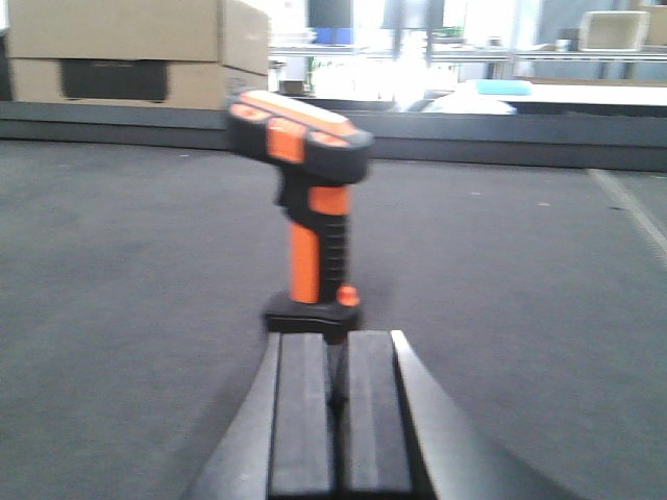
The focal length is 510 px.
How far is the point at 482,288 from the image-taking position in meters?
0.48

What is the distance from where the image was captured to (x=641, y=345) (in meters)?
0.40

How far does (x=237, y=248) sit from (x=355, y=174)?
28.5 centimetres

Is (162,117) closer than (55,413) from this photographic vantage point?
No

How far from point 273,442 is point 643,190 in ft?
2.66

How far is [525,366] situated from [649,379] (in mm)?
81

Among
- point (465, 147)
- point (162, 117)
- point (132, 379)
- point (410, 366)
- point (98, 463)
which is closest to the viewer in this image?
point (410, 366)

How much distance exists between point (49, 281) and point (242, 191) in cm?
32.0

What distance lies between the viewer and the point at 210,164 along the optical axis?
3.046ft

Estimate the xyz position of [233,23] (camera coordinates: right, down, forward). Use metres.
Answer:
(-0.210, -0.461, 1.138)

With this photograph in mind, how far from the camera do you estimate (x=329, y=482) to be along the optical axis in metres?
0.08

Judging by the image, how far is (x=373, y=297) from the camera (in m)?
0.47

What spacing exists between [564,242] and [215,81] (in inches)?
30.12

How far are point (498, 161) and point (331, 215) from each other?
604mm

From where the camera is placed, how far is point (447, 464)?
0.246 feet

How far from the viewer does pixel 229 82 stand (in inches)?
44.61

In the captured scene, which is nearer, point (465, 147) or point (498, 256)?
point (498, 256)

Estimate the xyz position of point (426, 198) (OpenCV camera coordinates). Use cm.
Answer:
(13.6, -5.0, 72.8)

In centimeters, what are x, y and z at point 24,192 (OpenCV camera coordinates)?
(-45.7, -6.2, 78.2)

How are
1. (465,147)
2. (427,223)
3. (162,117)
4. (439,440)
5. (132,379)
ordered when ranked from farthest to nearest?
1. (162,117)
2. (465,147)
3. (427,223)
4. (132,379)
5. (439,440)

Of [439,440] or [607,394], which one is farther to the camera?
[607,394]

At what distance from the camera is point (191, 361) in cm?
38.3

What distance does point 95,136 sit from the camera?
40.15 inches
